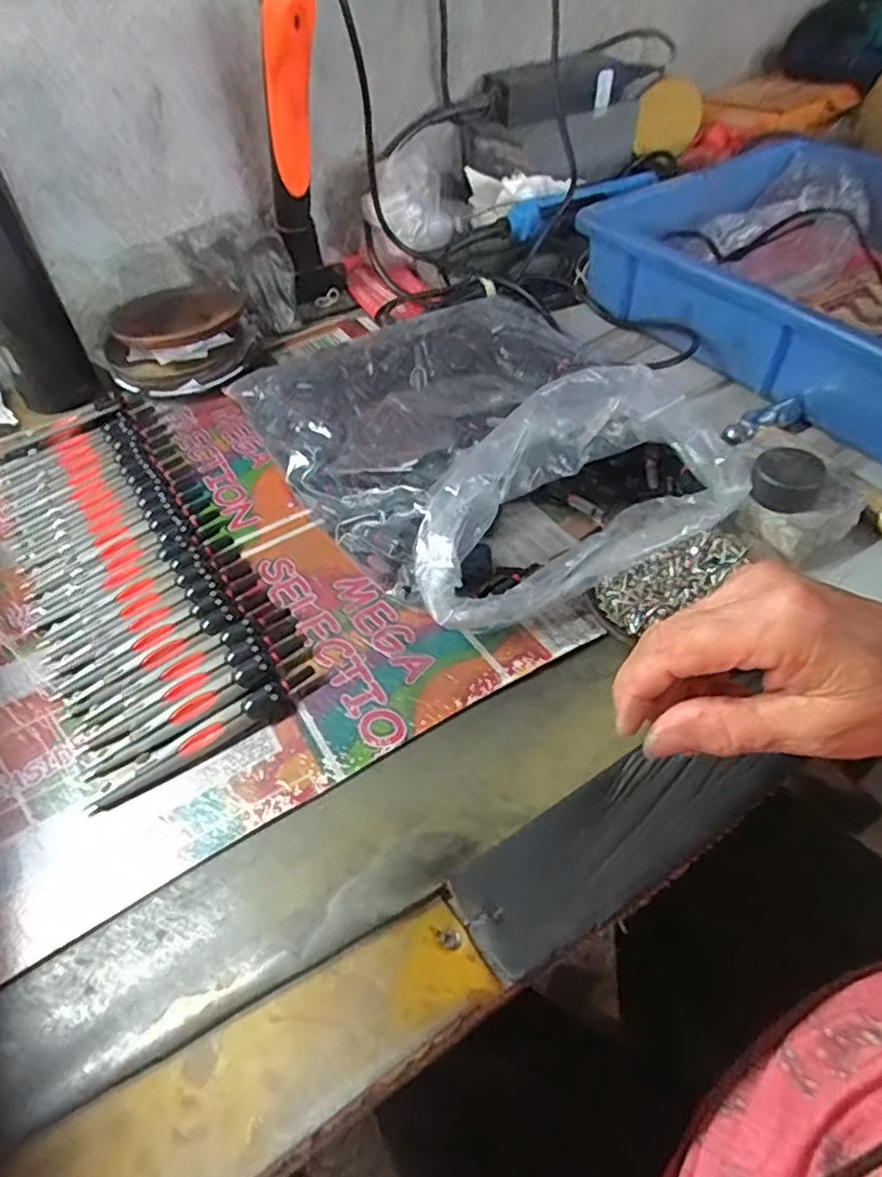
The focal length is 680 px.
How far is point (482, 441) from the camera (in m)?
0.44
